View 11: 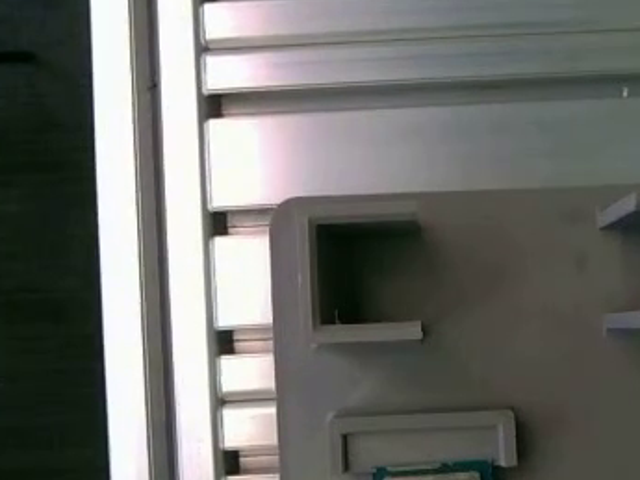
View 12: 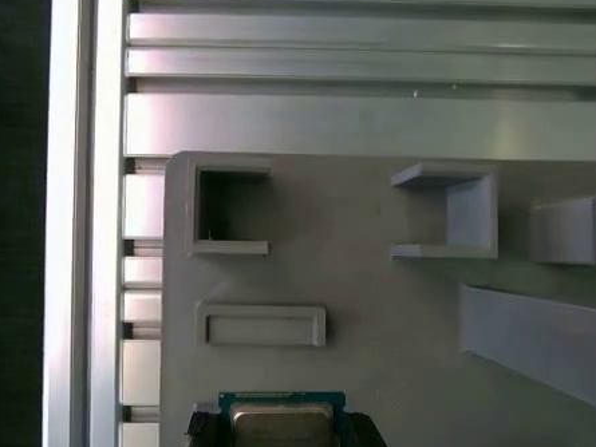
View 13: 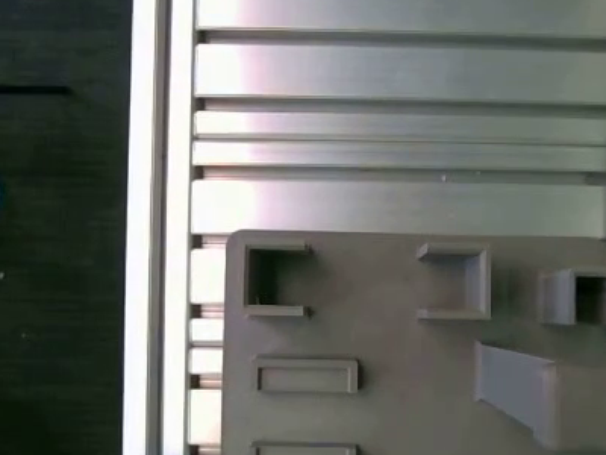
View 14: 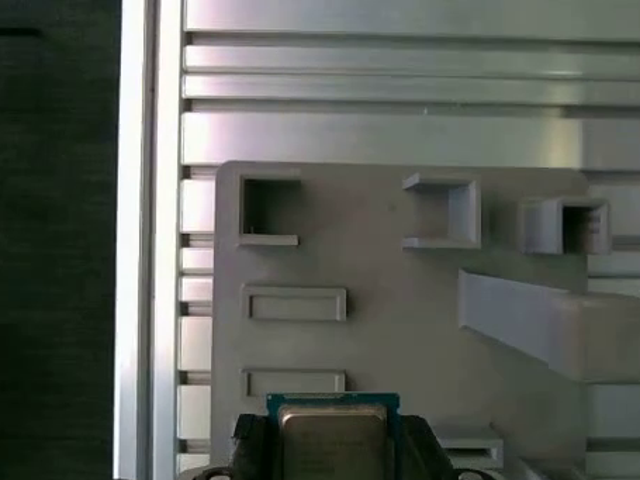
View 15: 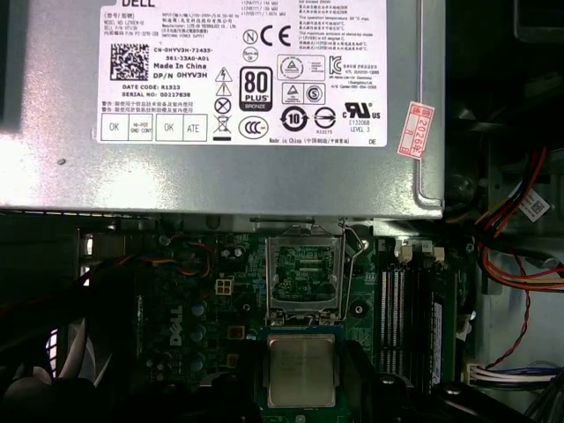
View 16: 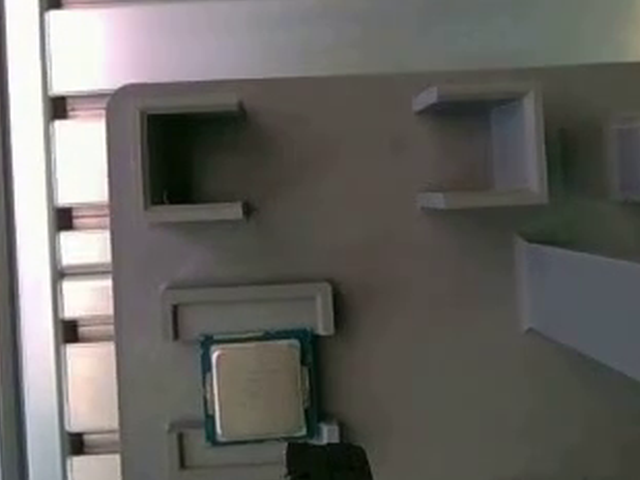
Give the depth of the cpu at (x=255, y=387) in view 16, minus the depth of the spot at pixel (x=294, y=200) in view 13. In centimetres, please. -7.3 cm
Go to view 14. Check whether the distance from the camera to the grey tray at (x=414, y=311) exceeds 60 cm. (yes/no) No
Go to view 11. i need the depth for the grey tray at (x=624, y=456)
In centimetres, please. 22.3 cm
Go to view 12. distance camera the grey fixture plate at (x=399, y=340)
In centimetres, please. 25.6 cm
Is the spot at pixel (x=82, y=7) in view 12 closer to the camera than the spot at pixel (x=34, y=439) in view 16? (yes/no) Yes
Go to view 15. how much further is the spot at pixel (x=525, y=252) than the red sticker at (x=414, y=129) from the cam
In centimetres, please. 11.9 cm
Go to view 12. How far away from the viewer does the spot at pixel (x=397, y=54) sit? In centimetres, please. 26.8 cm
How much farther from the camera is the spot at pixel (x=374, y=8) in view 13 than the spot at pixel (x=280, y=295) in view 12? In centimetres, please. 11.2 cm
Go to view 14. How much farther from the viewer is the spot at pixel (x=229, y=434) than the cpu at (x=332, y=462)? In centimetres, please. 16.7 cm
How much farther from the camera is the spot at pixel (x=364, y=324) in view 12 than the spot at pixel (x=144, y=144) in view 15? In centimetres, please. 16.2 cm
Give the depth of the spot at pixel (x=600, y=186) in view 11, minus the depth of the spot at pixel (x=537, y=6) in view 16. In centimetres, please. -6.1 cm
